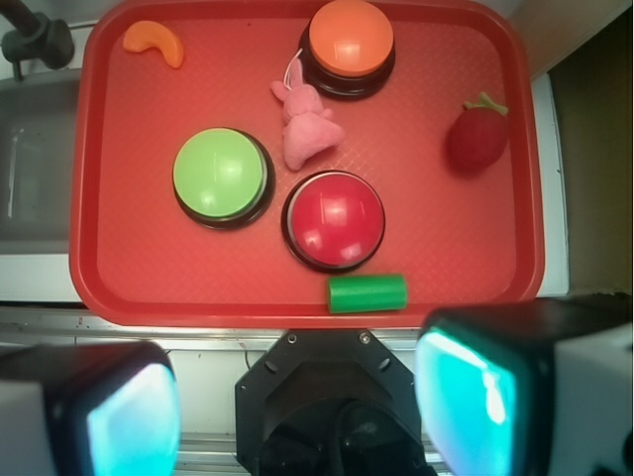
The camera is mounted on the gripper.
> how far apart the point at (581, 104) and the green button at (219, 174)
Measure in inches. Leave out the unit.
12.6
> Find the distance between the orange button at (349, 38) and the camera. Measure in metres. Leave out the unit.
0.259
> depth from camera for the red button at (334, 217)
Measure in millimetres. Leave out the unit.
249
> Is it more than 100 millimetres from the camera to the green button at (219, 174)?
Yep
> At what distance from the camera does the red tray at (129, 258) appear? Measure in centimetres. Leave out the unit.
27.8
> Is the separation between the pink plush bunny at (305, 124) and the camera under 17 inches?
Yep
